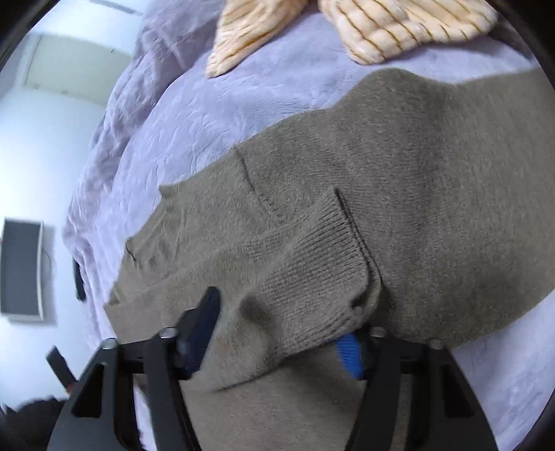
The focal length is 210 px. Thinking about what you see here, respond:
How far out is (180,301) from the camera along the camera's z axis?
17.7cm

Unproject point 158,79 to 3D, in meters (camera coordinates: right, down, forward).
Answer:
(-0.242, -0.336, 0.310)

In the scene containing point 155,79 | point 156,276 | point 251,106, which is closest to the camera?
point 251,106

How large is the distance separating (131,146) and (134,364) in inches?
19.43

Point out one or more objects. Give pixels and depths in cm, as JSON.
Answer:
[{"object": "ribbed cuff", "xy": [312, 271], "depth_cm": 10.1}]

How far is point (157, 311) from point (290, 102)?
0.247 meters

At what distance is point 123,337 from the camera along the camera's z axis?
0.877 ft

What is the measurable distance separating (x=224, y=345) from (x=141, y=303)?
6.45 inches

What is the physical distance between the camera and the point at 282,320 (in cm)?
11.0

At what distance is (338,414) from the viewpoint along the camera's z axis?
0.093m

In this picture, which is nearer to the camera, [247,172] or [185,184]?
[247,172]

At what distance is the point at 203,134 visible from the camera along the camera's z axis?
20.6 centimetres

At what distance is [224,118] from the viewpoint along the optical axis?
0.192 metres

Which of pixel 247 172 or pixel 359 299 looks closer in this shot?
pixel 359 299

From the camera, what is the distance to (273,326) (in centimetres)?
11.4

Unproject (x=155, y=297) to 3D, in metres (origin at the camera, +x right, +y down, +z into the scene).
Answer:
(-0.129, 0.067, 0.204)

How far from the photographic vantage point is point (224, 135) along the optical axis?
7.33 inches
